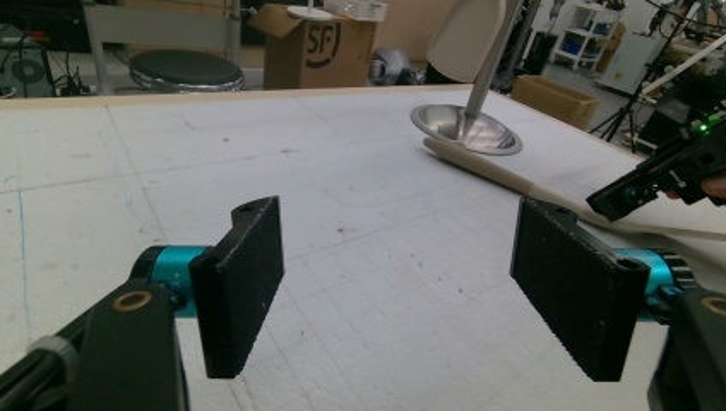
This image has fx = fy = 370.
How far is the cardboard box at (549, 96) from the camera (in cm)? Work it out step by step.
True size: about 43.6 cm
Endpoints: (515, 82), (591, 114)
Apparent size = sqrt((591 - 515)^2 + (114 - 82)^2) = 82 px
Depth = focal length * true size / apparent size = 370 * 43.6 / 82 = 196.7 cm
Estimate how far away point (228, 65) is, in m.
1.20
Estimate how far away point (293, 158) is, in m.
0.34
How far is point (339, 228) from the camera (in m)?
0.27
